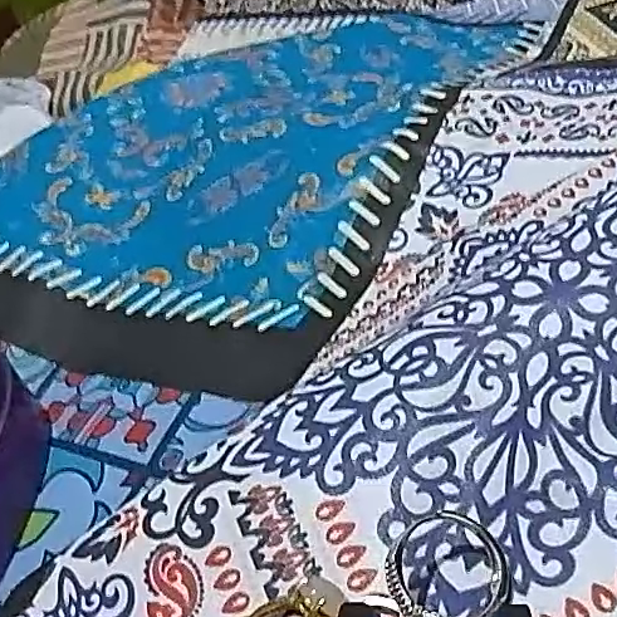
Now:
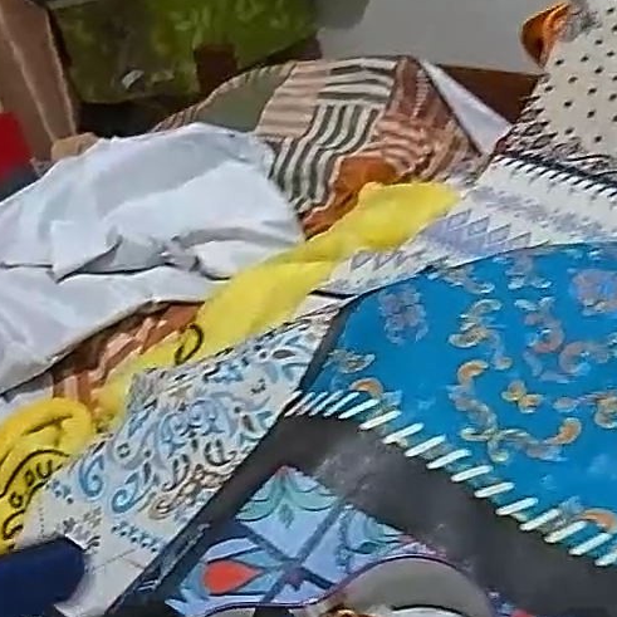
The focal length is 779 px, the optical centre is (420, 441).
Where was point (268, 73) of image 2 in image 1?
[44, 18]
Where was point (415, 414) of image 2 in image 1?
[4, 236]
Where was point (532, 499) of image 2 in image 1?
[97, 278]
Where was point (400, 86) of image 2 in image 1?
out of view
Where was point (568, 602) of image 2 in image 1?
[112, 355]
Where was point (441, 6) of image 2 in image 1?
out of view
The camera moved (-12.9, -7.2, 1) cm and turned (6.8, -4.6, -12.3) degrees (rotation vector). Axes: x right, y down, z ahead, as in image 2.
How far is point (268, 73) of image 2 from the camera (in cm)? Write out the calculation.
In image 1: (44, 18)
Lens distortion: too large to triangulate
Depth ≈ 106.7 cm
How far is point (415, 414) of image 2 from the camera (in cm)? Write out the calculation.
In image 1: (4, 236)
Lens distortion: too large to triangulate
Depth ≈ 29.8 cm
